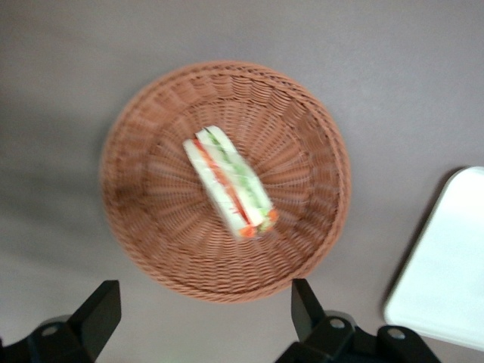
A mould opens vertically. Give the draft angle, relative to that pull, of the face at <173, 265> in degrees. 30
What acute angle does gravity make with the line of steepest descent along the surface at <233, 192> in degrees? 44
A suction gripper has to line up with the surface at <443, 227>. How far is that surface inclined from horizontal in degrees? 2
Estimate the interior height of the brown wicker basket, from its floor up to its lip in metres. 0.044
